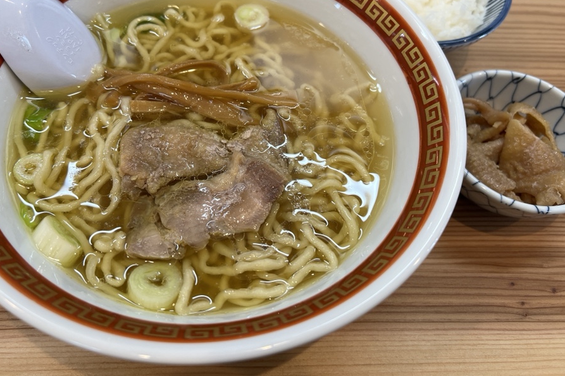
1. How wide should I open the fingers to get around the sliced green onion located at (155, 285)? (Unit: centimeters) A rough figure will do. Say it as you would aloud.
two centimetres
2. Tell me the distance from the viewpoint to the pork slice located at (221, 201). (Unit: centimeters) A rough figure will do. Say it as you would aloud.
twenty-three centimetres
